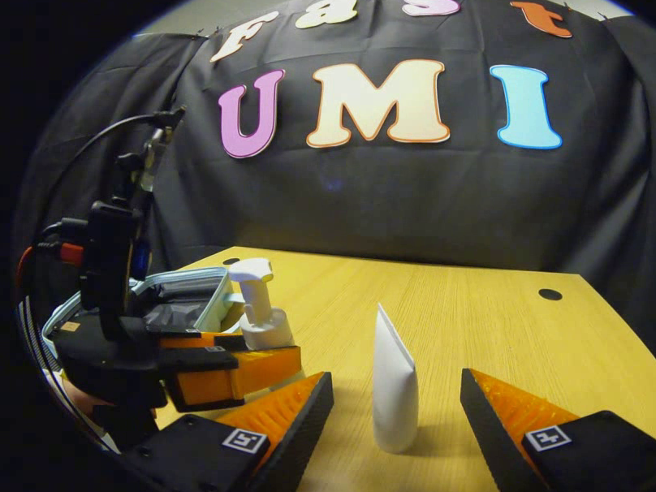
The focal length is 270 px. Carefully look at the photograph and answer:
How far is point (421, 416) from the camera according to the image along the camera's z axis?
0.23m

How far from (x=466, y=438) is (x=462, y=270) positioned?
510 millimetres

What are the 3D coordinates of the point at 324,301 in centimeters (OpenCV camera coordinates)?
(-1.1, 13.2, 54.2)

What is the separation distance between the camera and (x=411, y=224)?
65.6 cm

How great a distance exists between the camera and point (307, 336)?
42.7 cm

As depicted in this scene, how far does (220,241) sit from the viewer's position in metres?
0.98

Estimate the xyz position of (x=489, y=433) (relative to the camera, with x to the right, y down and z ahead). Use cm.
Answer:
(6.2, 9.3, 6.9)

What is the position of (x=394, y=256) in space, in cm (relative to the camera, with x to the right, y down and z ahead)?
(18.5, 3.4, 70.6)

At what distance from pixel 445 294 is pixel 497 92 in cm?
61.6

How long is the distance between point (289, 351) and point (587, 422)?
241 mm

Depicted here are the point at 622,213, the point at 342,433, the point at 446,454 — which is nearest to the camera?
the point at 446,454

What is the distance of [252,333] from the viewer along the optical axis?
0.744 feet

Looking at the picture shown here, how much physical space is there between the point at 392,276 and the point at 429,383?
1.199 feet

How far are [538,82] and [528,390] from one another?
82.8 centimetres

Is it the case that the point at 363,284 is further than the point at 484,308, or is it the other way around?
the point at 363,284

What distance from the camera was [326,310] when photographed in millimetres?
505

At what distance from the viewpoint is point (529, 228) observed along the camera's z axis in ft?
1.70

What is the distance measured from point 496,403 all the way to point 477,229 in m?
0.60

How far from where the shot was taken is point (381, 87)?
1.942 ft

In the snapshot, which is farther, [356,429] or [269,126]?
[269,126]

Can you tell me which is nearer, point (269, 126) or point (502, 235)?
point (502, 235)

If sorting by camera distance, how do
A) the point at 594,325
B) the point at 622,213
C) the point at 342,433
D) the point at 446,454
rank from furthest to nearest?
the point at 622,213 > the point at 594,325 > the point at 342,433 > the point at 446,454

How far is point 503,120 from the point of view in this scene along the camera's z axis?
0.48 m
